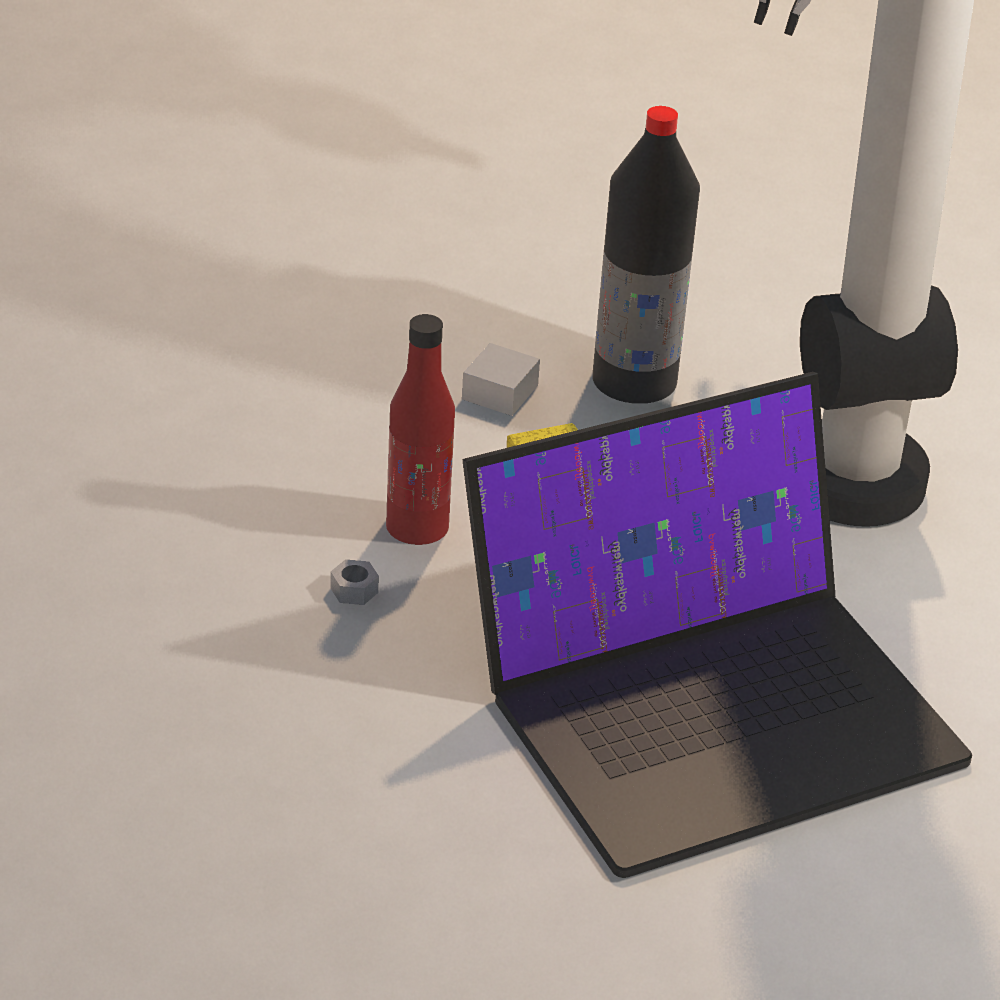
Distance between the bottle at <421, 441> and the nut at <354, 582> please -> 14 centimeters.
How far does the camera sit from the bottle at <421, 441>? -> 235 centimeters.
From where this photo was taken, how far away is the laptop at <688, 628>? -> 232 centimeters.
